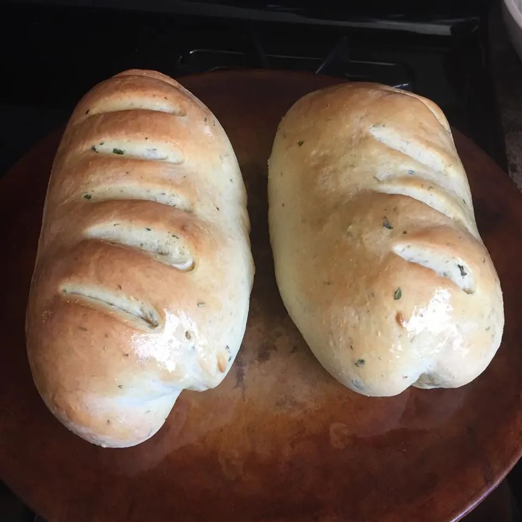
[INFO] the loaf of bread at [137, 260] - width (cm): 12.3
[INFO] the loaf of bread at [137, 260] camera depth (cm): 48.5
